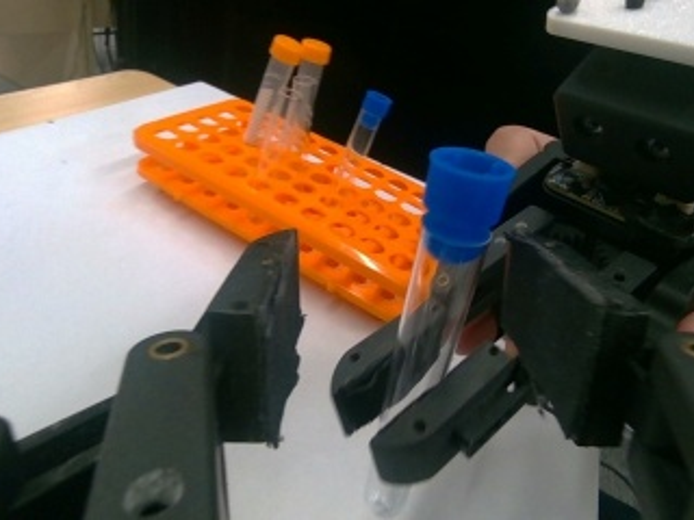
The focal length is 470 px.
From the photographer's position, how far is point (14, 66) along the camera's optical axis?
174.5cm

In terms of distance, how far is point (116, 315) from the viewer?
0.272 meters

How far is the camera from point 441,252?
92mm

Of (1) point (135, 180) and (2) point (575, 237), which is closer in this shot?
(2) point (575, 237)

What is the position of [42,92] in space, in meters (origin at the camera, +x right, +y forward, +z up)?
(-0.317, 0.493, 0.175)

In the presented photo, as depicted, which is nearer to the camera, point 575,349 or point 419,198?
point 575,349

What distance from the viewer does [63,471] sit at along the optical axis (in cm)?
6.3

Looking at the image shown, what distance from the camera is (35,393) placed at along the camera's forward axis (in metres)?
0.225

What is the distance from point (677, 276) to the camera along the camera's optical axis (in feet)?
0.416

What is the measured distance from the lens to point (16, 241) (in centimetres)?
29.7

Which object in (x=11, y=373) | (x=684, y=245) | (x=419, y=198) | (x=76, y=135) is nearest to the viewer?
(x=684, y=245)

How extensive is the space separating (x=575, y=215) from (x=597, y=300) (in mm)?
88

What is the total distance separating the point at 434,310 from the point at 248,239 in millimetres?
250

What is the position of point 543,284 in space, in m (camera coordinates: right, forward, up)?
(0.037, 0.087, -0.005)

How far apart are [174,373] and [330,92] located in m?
1.179

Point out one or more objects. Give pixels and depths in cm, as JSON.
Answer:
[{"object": "tube", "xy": [439, 282], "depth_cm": 9.6}]

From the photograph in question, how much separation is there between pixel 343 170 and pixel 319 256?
0.086 meters

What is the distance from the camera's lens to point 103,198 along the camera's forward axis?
350 millimetres
